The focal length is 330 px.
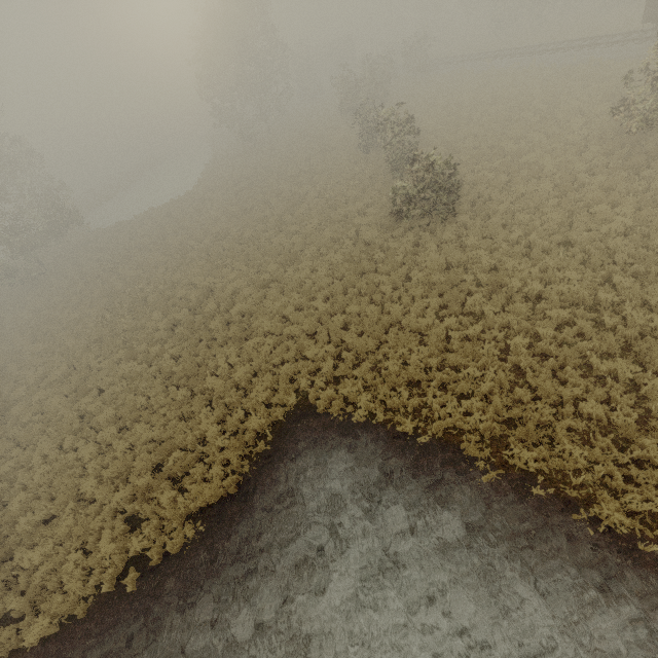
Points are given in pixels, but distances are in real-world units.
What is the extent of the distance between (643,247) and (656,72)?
8.20 metres

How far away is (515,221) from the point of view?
13.4 metres

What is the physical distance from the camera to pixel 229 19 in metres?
34.2

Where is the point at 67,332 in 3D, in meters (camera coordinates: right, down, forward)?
(-16.29, 0.22, 20.48)

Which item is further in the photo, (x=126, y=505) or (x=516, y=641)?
(x=126, y=505)

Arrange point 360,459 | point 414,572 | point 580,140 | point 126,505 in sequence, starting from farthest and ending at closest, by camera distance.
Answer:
point 580,140 → point 126,505 → point 360,459 → point 414,572

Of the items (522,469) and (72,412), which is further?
(72,412)

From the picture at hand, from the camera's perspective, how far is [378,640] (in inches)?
254

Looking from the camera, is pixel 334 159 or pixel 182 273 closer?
pixel 182 273

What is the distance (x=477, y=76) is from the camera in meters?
29.4

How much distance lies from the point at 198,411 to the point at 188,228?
20.8 meters

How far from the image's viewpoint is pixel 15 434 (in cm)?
1520

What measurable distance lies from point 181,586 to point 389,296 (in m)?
10.8

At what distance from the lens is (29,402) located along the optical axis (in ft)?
54.4

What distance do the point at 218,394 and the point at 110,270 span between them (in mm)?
19977

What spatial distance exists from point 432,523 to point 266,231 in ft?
63.3

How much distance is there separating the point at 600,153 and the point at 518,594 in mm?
17602

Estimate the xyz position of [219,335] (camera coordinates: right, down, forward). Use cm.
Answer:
(-488, 30, 1467)

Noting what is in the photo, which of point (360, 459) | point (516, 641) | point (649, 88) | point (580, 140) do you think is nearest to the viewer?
point (516, 641)
